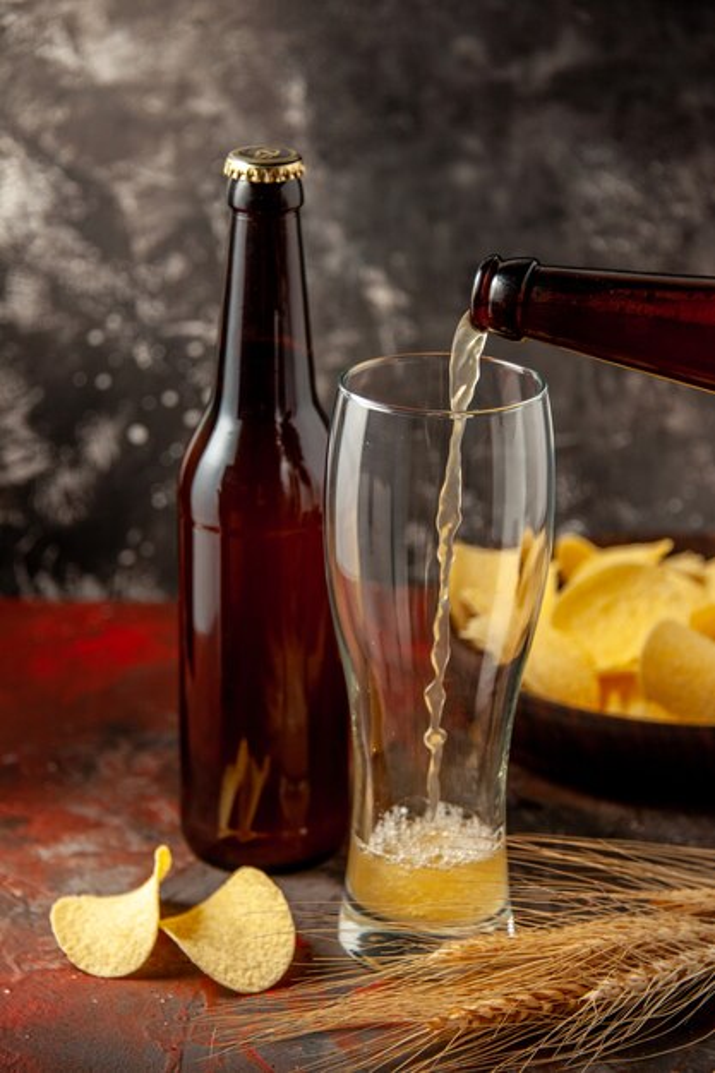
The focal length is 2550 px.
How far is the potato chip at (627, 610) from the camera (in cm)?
114.1
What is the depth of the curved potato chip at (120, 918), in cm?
98.9
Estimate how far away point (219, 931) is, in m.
0.99
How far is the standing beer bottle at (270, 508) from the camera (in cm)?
102.5
